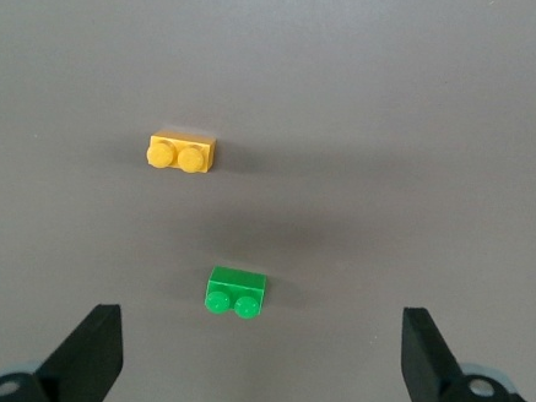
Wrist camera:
Input: depth from camera for the green brick
Use inches. Just the number.
Output: 20.7
Input: Would you mind estimating how wide the green brick is, in inches? Just the number.
Output: 2.4
Input: The small orange-yellow plastic block, length end to end, in inches? Just the number.
Output: 2.5
